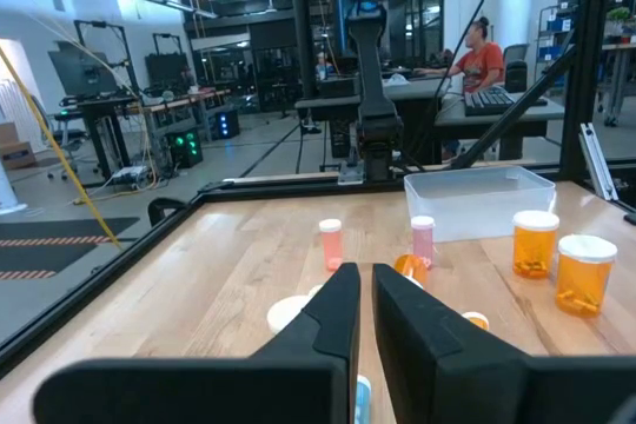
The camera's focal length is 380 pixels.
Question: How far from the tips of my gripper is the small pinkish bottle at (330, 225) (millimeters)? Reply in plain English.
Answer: The fingertips are 350 millimetres from the small pinkish bottle at (330, 225).

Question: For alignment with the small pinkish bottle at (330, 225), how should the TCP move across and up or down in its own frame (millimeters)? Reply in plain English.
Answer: The sideways and vertical offset from the gripper's axis to the small pinkish bottle at (330, 225) is 13 millimetres left and 113 millimetres down.

